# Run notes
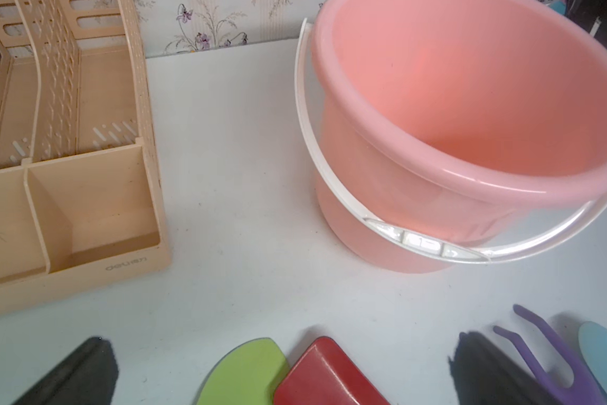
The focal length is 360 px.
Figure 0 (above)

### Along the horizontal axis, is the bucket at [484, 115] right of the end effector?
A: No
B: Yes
B: Yes

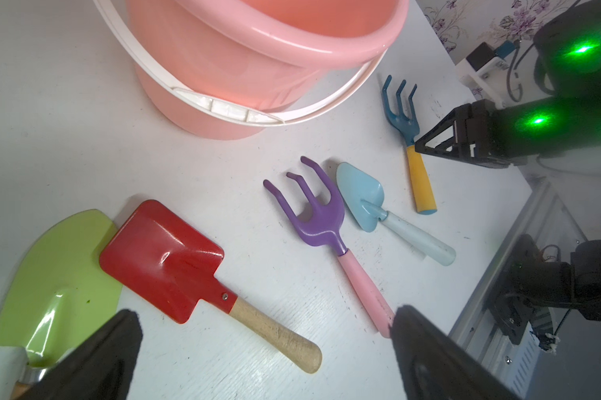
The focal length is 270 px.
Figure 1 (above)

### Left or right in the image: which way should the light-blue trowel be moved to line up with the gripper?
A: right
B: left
B: left

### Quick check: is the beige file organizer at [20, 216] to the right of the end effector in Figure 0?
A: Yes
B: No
B: No

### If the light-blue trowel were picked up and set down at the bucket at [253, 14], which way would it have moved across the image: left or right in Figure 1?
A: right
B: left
B: left

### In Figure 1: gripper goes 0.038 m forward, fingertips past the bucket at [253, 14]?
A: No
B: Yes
A: No

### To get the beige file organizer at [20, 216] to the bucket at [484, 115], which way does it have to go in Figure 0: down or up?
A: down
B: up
B: up

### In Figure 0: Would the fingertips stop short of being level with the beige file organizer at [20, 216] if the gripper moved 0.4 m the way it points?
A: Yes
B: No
B: No

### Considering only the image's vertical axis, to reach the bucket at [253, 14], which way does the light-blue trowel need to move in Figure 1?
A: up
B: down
A: up

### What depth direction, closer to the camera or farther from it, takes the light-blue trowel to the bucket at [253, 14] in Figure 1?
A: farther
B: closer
B: closer

